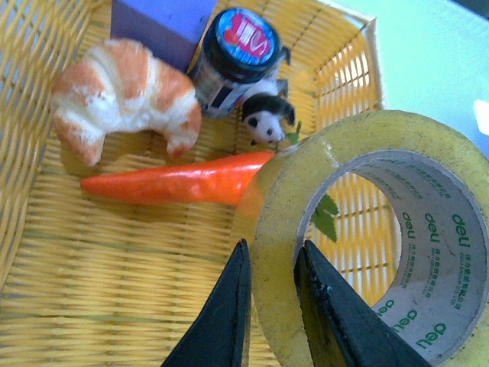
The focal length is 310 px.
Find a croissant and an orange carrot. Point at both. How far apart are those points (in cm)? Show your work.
Croissant: pixel (126, 95), depth ≈ 19.1 cm
Orange carrot: pixel (176, 184), depth ≈ 20.0 cm
Gap in the image plane ≈ 6.4 cm
Depth gap = 20.0 - 19.1 = 0.9 cm
Total distance = √(gap in the image plane² + depth gap²) = √(6.4² + 0.9²) = 6.5 cm
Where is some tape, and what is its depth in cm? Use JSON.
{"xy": [367, 245], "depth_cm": 23.6}
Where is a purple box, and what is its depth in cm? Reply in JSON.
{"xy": [164, 23], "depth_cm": 19.5}
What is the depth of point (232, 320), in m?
0.065
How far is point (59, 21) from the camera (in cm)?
21.5
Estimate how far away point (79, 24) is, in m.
0.231
